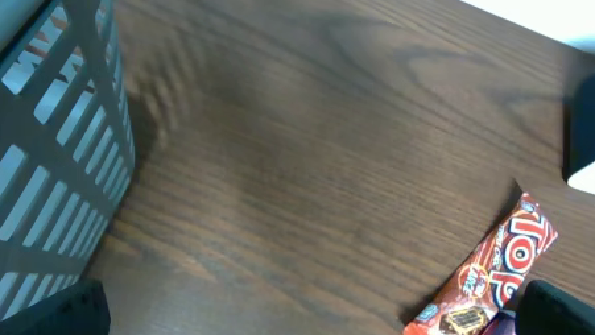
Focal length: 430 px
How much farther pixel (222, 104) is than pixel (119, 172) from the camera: 70 millimetres.
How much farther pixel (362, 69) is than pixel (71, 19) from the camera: 257 millimetres.
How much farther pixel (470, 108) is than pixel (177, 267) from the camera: 87 millimetres.
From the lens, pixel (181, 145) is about 351 millimetres away.
